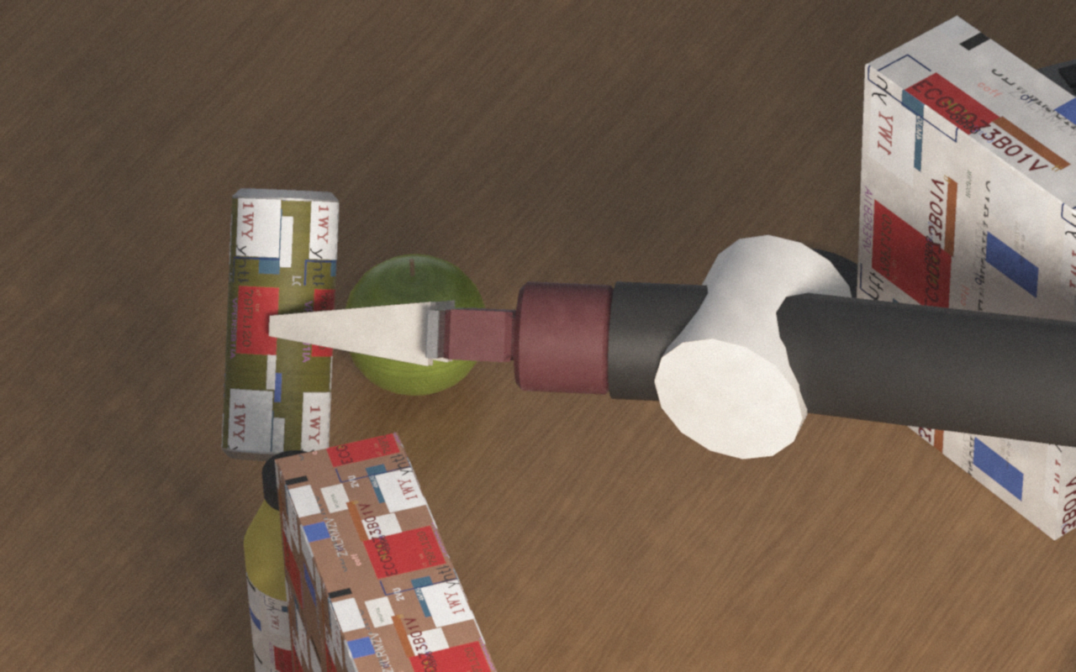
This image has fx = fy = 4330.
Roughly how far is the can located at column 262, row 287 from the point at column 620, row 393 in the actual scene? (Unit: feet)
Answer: around 0.6 ft
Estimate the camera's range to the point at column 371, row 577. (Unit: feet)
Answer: around 6.3 ft
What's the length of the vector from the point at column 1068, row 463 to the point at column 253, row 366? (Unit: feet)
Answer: around 1.4 ft
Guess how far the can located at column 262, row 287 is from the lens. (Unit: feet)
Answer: around 7.0 ft
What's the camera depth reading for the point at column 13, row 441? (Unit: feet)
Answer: around 7.5 ft
